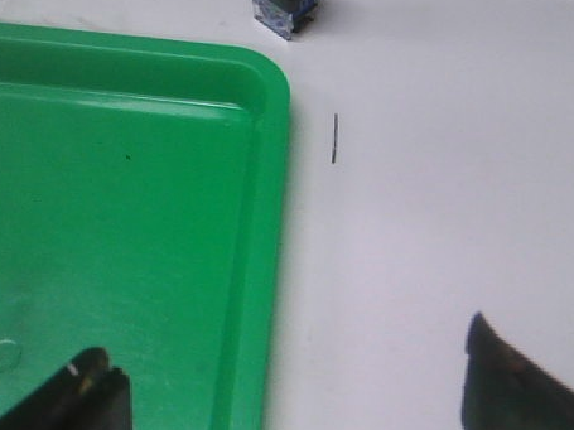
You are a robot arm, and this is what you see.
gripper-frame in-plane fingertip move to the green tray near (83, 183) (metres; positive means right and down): -0.119, 0.037
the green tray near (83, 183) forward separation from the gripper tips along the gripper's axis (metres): 0.248
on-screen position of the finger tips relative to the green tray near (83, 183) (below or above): below
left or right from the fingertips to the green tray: left
